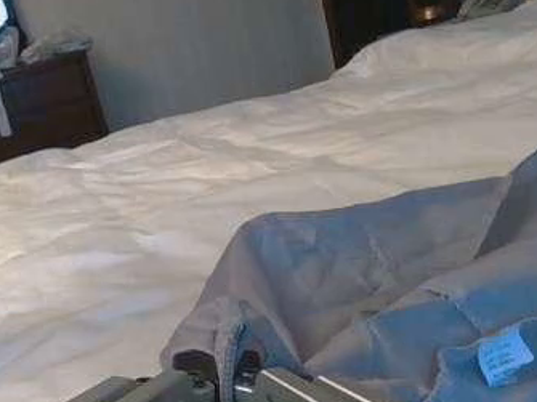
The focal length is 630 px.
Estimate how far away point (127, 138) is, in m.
1.570
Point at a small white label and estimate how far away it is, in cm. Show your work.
Location: (504, 353)
Opposite edges: (493, 338), (516, 380)
Apparent span = √((516 - 493)² + (380 - 338)²) = 48 px
Real span ≈ 2.0 cm
Distance = focal length · real span / apparent span = 630 · 2.0 / 48 = 26.2 cm
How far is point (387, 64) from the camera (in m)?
1.749
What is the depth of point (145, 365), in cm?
45.9
